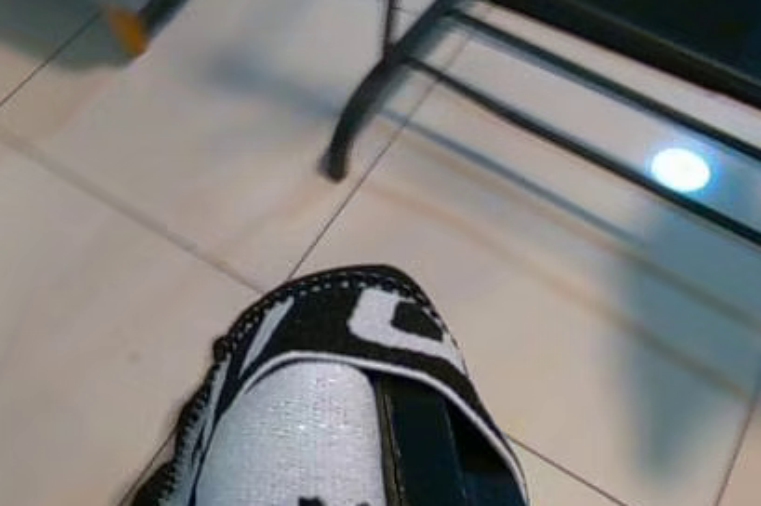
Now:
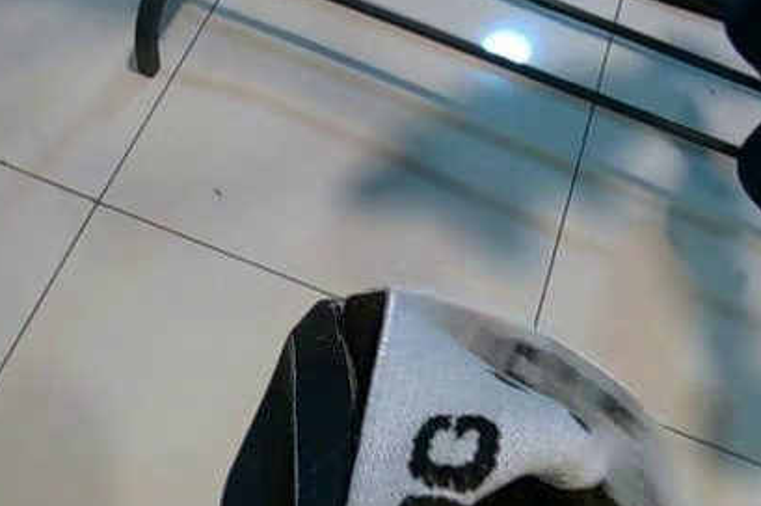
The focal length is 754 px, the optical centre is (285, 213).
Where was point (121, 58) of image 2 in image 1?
[311, 162]
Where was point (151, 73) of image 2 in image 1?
[339, 179]
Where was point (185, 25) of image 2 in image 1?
[376, 136]
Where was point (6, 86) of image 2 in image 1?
[202, 176]
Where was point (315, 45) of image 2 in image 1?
[502, 170]
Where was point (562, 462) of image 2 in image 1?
out of view
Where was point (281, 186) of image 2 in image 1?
[454, 309]
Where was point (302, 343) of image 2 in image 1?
on the gripper
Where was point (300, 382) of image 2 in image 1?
on the gripper
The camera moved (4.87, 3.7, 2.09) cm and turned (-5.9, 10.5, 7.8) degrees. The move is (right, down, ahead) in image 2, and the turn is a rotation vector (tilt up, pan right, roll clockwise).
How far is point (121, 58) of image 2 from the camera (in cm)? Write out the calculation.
In image 1: (311, 162)
Lens distortion: small
Corrected for the turn = (311, 162) rotated by (5.9, -10.5, -7.8) degrees = (159, 89)
Parallax in x = 159 - 121 = 38 px
Pixels from centre = 159 - 285 = -126 px
Depth = (focal length * move right - pixels from centre * move ahead) / parallax = (754 * 4.87 - (-126) * 2.09) / 38 = (3671.98 - (-263.34)) / 38 = 3935.32 / 38 = 103.6 cm
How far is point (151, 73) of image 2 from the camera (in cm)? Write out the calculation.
In image 1: (339, 179)
Lens distortion: small
Corrected for the turn = (339, 179) rotated by (5.9, -10.5, -7.8) degrees = (190, 103)
Parallax in x = 190 - 151 = 39 px
Pixels from centre = 190 - 285 = -95 px
Depth = (focal length * move right - pixels from centre * move ahead) / parallax = (754 * 4.87 - (-95) * 2.09) / 39 = (3671.98 - (-198.55)) / 39 = 3870.53 / 39 = 99.2 cm
